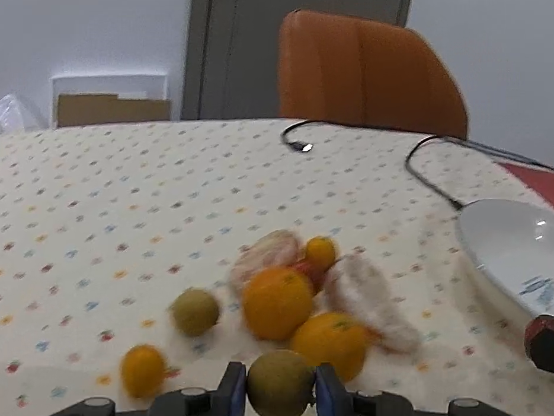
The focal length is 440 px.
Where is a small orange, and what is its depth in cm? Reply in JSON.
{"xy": [279, 294], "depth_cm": 23.5}
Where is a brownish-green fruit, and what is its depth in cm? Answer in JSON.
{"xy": [279, 382], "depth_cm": 13.4}
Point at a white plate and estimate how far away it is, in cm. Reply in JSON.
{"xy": [540, 264], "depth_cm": 35.5}
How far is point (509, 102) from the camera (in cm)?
115.0
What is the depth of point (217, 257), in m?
0.305
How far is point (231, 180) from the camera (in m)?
0.401
